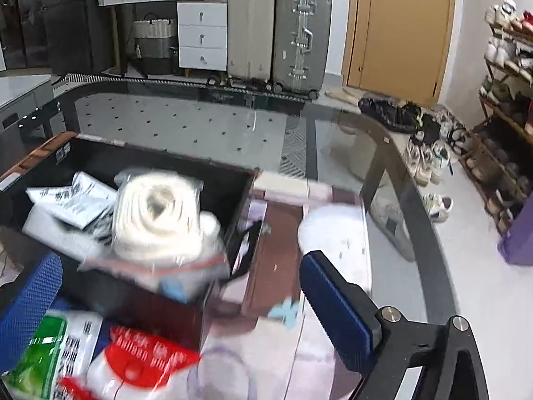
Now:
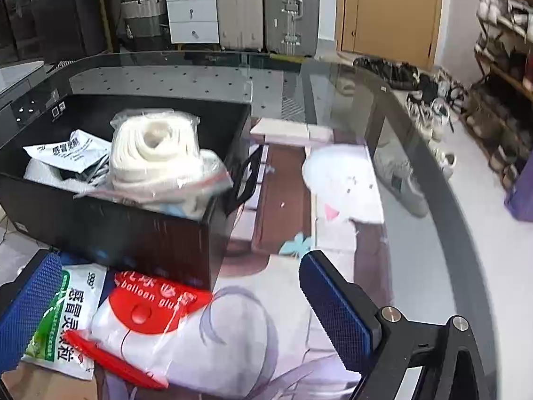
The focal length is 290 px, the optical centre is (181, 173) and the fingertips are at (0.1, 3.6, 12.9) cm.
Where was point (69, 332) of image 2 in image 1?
[65, 378]
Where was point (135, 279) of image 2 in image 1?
[130, 337]
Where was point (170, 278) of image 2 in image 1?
[162, 336]
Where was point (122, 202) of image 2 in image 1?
[122, 277]
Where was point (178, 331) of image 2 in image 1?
[167, 387]
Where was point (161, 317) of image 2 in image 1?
[151, 375]
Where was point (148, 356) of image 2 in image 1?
out of view
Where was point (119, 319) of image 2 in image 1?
[113, 373]
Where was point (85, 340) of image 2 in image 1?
[80, 388]
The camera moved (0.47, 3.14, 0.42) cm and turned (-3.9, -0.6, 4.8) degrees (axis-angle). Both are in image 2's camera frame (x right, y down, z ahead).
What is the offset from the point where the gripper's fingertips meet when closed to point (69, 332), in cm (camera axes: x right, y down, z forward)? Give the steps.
In image 1: (65, 378)
Lens distortion: too large to triangulate
Depth ≈ 14.7 cm
Right of the camera ≈ -6.8 cm
Down from the camera ≈ 9.6 cm
Offset = (right, down, depth) - fingertips = (-6.8, 9.6, 14.7) - (0.1, 3.6, 12.9) = (-6.9, 6.0, 1.8) cm
If I closed now, would that point be between the fingertips? no
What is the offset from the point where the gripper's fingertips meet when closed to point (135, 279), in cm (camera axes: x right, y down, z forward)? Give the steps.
In image 1: (130, 337)
Lens distortion: too large to triangulate
Depth ≈ 16.3 cm
Right of the camera ≈ -2.7 cm
Down from the camera ≈ 6.4 cm
Offset = (right, down, depth) - fingertips = (-2.7, 6.4, 16.3) - (0.1, 3.6, 12.9) = (-2.8, 2.8, 3.4) cm
If I closed now, would that point be between the fingertips? no
